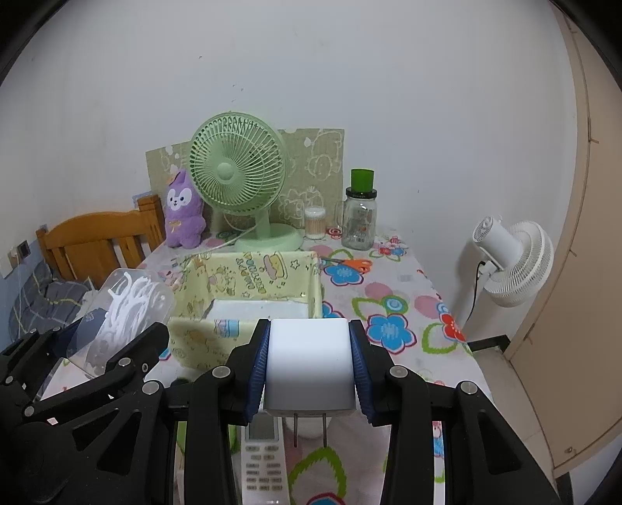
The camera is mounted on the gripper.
A string stretched from the spot at pixel (383, 80) to the floral-clothed desk at (388, 310) would measure 0.577 m.
Measured from the camera, the spot at pixel (392, 408) is 0.061 m away.
In camera coordinates, the floral-clothed desk at (388, 310) has a depth of 0.384 m.
The spot at pixel (262, 265) is at a depth of 0.366 m.
Relative to the camera, the spot at pixel (139, 305) sits at a depth of 0.124 m.
